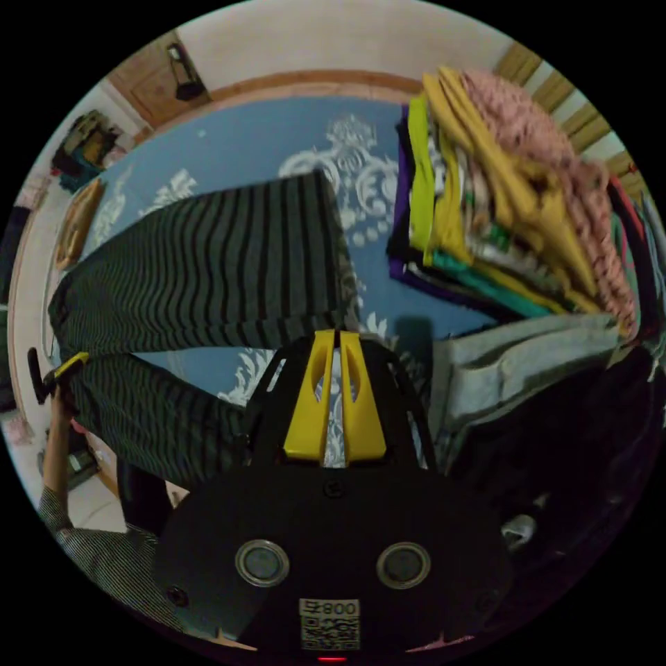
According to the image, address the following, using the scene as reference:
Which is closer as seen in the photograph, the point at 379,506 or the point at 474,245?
the point at 379,506

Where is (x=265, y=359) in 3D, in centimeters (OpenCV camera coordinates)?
(-10.7, 2.9, 28.2)

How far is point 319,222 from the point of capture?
0.838 ft

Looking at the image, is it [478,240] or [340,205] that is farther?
[340,205]

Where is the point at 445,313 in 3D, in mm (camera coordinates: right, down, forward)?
(173, -41, 276)

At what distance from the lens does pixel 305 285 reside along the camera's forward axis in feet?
0.829

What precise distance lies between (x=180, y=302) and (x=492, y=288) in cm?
43.7

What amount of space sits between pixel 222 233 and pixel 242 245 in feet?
0.158

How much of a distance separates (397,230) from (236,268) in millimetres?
230

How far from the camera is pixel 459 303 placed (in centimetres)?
27.4

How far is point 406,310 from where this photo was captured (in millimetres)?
277

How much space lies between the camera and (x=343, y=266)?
0.908 feet

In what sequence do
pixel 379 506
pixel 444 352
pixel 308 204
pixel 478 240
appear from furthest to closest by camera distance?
pixel 308 204 > pixel 444 352 > pixel 478 240 > pixel 379 506

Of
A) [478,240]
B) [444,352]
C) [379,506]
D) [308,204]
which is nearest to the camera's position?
[379,506]

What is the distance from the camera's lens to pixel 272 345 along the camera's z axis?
10.53 inches

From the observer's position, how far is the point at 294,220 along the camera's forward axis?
0.255m

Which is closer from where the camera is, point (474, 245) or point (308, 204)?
point (474, 245)

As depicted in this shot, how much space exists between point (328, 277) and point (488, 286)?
0.196 m

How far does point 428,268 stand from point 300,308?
6.76 inches

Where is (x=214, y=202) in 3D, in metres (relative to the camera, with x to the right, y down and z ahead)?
(-0.211, -0.239, 0.250)

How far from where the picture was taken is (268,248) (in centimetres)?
25.4

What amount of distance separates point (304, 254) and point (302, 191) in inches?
4.41

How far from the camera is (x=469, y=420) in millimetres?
125
